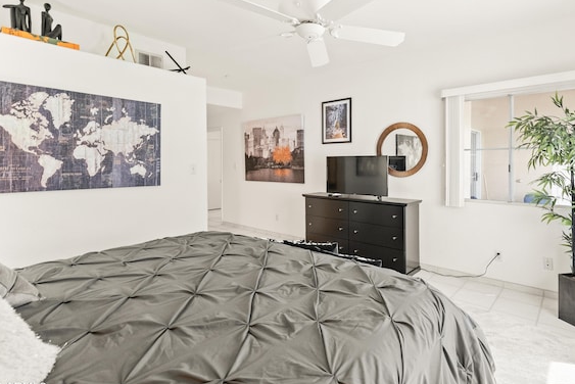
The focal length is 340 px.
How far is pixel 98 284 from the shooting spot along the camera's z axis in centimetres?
157

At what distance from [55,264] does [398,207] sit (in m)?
3.14

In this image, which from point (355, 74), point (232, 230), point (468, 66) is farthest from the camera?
point (232, 230)

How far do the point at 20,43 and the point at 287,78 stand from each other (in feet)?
11.2

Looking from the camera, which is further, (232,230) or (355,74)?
(232,230)

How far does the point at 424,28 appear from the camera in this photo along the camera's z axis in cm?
335

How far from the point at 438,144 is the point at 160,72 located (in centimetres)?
324

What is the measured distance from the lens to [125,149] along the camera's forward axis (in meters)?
3.48

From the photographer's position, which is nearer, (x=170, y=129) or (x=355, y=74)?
(x=170, y=129)

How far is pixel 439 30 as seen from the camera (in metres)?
3.39

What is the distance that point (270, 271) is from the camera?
5.69 ft

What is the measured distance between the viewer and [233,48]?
3.97 meters

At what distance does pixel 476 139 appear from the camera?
3.76 meters

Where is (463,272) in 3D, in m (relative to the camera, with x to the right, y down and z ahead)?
(2.02, 0.92, 3.83)

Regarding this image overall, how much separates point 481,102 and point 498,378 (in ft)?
9.35

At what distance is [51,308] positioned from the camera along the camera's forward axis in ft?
4.26

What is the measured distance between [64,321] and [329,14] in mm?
2135

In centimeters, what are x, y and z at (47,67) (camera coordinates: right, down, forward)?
(-204, -106, 297)

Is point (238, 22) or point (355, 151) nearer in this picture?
point (238, 22)

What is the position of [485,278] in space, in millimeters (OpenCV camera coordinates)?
(2174, 944, 3652)

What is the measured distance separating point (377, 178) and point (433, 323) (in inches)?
113

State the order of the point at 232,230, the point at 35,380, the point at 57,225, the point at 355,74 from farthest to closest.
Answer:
1. the point at 232,230
2. the point at 355,74
3. the point at 57,225
4. the point at 35,380

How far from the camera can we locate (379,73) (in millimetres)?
4391
